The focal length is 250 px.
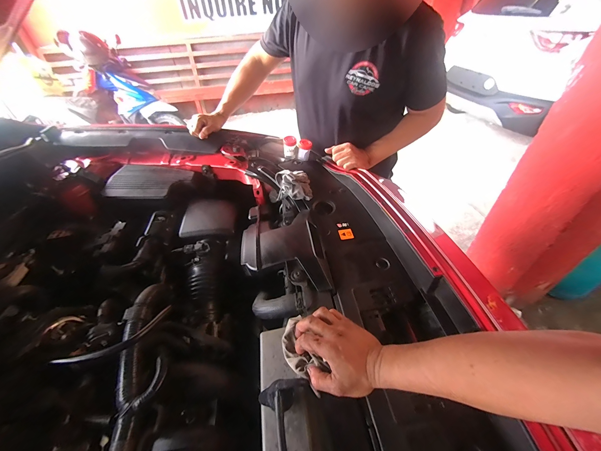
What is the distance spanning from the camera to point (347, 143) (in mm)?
762

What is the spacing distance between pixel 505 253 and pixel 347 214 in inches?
42.16

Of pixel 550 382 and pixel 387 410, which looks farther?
pixel 387 410

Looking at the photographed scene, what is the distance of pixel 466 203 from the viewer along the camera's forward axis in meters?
2.028

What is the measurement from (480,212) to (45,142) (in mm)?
2529

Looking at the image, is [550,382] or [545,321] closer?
[550,382]

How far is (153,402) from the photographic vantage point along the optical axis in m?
0.421

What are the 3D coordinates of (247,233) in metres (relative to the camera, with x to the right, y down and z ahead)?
(-0.133, 0.020, 0.629)

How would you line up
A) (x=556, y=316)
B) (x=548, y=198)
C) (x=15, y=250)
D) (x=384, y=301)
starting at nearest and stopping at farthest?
(x=384, y=301), (x=15, y=250), (x=548, y=198), (x=556, y=316)

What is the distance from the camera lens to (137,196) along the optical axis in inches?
29.00

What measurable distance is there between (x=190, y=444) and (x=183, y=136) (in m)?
0.833

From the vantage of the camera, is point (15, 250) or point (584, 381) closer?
point (584, 381)

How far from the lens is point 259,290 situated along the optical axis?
2.162 feet

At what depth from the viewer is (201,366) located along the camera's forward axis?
1.508 feet

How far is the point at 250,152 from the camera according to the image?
2.835ft

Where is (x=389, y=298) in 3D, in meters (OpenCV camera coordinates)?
(0.172, 0.142, 0.488)

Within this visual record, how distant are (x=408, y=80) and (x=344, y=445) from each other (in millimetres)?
792

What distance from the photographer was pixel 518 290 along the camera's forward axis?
1228mm

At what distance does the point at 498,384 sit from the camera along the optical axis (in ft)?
0.796

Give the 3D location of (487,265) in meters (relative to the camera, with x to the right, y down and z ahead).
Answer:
(0.972, 0.209, 1.313)

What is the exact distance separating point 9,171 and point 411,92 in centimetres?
110.9

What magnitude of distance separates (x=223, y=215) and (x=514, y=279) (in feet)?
4.616

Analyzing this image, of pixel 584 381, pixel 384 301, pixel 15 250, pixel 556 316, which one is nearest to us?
pixel 584 381
